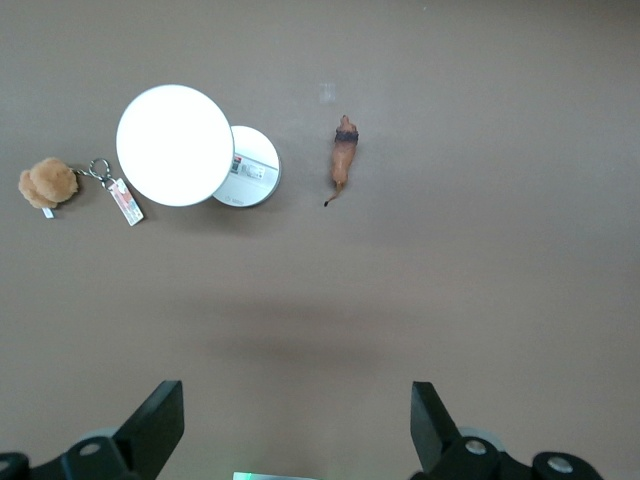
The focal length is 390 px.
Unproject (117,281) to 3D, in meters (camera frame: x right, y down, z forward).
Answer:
(-0.330, 0.060, 0.619)

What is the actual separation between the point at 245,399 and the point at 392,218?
0.39 meters

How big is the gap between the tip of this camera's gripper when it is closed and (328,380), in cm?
50.7

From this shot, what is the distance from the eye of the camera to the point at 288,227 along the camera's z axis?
24.18 inches

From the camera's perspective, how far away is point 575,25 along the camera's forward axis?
0.58 m

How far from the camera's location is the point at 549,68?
592 millimetres

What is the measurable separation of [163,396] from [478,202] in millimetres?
580

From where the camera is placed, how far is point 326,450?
65.8cm

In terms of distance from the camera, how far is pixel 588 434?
66.3 cm

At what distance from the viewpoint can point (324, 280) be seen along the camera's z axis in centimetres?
62.4

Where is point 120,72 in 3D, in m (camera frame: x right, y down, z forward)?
(-0.307, -0.261, 0.582)

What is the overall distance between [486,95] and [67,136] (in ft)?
2.13

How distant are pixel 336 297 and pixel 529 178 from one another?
0.36m

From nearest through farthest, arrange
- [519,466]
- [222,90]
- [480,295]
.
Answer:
1. [519,466]
2. [222,90]
3. [480,295]

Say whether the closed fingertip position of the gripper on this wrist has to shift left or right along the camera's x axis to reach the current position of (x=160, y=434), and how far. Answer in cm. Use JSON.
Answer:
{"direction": "left", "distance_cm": 4.4}

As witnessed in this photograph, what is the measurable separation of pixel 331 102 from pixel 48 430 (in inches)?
28.07

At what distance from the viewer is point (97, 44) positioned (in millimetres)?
577

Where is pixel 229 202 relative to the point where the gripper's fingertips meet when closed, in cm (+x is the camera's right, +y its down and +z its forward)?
(-12.8, -12.4, 40.8)

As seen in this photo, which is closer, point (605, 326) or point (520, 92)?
point (520, 92)

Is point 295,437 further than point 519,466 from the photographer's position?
Yes

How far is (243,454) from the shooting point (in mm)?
657

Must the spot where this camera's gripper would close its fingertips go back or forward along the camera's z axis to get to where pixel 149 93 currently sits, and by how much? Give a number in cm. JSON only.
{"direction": "forward", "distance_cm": 20.6}

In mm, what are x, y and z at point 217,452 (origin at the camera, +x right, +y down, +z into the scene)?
(-180, 355, 656)

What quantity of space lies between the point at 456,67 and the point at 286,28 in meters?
0.27

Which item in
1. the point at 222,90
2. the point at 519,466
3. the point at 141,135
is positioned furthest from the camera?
the point at 222,90

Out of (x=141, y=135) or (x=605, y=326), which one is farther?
(x=605, y=326)

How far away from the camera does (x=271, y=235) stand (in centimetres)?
61.5
